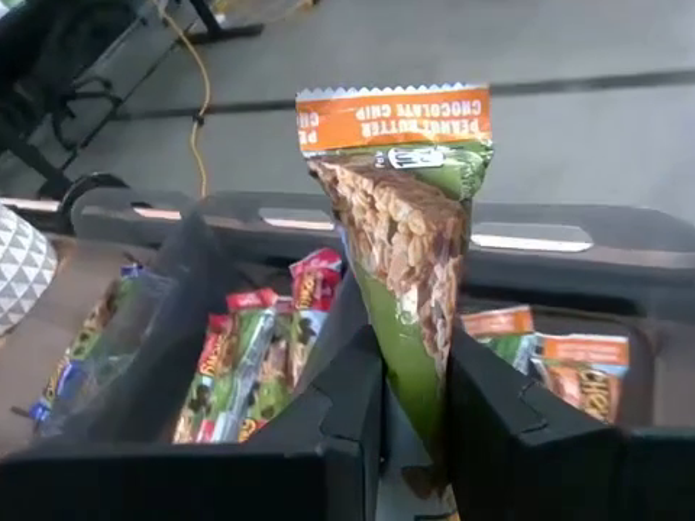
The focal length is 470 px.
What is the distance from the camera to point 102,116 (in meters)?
2.94

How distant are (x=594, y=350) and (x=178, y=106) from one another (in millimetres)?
2804

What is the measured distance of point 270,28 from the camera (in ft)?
9.26

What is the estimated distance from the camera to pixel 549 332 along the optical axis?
0.25m

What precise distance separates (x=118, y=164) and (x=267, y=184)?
1098 mm

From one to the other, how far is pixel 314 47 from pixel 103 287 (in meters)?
2.32

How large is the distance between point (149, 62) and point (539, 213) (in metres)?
3.59

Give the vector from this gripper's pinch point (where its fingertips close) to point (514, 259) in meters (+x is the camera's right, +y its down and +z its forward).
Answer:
(0.079, -0.019, 0.147)

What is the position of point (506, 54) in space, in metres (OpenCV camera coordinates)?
(0.621, -0.807, 1.814)

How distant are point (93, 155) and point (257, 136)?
1165mm

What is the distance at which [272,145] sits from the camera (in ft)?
6.74

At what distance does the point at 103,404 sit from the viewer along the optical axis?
0.889 feet

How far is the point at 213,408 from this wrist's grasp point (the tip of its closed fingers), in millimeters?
180

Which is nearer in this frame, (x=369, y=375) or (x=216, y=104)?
(x=369, y=375)

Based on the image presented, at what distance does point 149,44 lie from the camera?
3.45m

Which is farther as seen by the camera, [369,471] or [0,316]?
[0,316]

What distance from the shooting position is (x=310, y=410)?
65mm

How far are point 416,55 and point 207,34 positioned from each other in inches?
69.48

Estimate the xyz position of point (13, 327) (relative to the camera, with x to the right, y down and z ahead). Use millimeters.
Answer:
(-324, 65, 459)

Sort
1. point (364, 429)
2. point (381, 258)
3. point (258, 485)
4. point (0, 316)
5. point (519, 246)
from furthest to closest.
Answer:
point (0, 316), point (519, 246), point (381, 258), point (364, 429), point (258, 485)

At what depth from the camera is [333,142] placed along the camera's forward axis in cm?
8.9

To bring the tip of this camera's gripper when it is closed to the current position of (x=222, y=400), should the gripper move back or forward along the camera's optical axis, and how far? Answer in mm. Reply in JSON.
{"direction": "forward", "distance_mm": 149}

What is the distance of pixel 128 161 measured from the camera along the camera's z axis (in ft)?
8.13

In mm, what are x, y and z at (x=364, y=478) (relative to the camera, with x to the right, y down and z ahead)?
(2, 28, 60)

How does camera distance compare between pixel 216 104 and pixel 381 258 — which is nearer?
pixel 381 258

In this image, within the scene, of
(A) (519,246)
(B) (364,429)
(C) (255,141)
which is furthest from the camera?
(C) (255,141)

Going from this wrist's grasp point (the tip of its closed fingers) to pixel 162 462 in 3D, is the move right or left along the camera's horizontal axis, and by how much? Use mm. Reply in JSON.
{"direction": "left", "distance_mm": 27}
